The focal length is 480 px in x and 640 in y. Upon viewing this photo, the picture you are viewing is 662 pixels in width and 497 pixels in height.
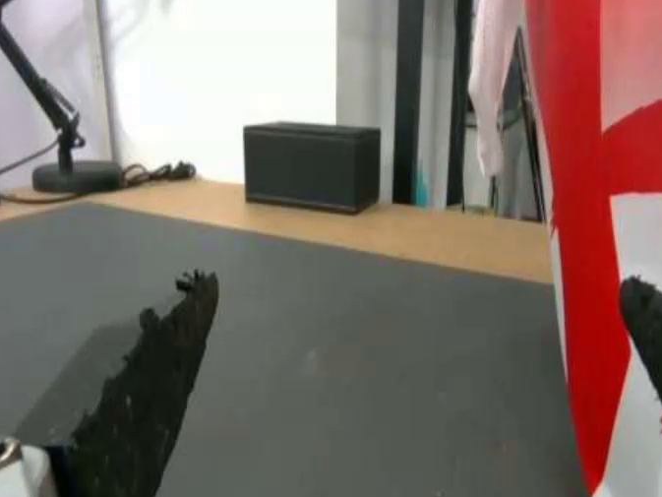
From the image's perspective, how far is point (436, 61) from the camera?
1.281m

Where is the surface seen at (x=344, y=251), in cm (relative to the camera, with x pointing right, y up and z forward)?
(1.9, -0.4, 60.6)

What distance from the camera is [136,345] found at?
93 millimetres

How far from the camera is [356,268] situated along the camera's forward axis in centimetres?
55.6

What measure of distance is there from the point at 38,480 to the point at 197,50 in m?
0.988

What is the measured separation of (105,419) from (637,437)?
0.194 meters

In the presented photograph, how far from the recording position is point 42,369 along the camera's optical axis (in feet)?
1.240

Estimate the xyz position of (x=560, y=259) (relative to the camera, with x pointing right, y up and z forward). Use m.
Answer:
(0.112, -0.004, 0.224)

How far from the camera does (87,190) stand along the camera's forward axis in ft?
2.916

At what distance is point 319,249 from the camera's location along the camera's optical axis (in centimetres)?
61.3

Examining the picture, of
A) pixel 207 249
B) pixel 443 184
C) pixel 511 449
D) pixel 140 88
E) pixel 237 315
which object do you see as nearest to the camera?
pixel 511 449

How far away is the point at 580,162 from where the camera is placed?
0.205 metres

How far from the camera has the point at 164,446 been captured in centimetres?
10.0

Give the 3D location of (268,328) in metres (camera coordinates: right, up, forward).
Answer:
(-0.054, -0.054, 0.429)

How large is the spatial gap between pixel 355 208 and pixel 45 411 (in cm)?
69.5

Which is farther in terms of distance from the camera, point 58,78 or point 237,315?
point 58,78

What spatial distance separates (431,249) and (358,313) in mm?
202

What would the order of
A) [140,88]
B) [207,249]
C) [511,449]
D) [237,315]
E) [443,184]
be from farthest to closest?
[443,184] → [140,88] → [207,249] → [237,315] → [511,449]

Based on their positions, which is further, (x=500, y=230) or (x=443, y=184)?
(x=443, y=184)

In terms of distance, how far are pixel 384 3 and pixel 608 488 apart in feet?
3.038

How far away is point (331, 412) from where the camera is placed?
32.1 cm

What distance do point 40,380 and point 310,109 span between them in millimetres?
619
